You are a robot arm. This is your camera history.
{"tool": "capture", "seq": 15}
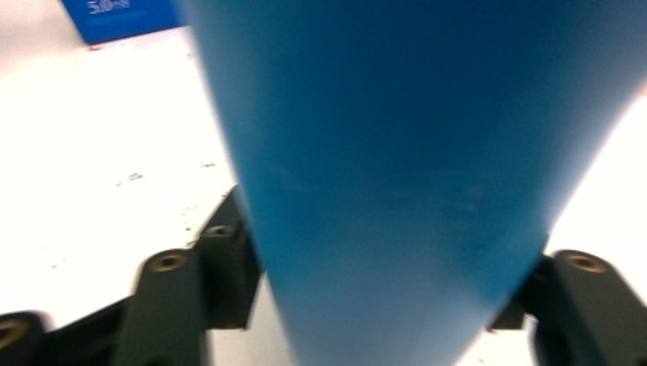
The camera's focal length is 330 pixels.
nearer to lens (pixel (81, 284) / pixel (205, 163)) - pixel (81, 284)
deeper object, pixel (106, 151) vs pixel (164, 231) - pixel (106, 151)
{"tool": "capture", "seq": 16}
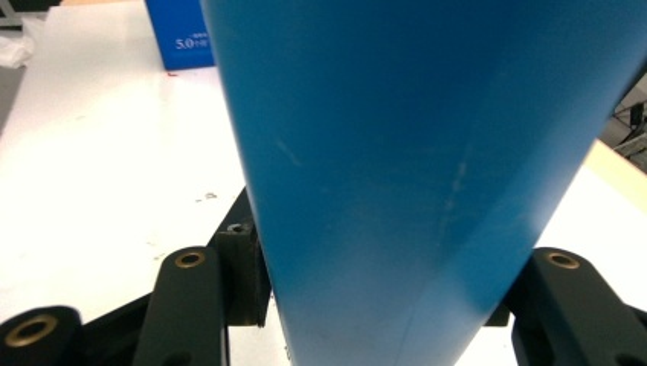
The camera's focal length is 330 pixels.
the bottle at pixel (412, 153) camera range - 0.042 m
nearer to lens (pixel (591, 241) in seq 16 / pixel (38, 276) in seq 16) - pixel (38, 276) in seq 16
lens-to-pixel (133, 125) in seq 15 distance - 0.230 m
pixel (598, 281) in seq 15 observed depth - 0.063 m
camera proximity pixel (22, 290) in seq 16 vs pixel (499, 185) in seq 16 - pixel (499, 185) in seq 16
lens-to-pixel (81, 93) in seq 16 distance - 0.337 m
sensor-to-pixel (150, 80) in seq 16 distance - 0.360 m
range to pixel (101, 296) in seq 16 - 0.205 m
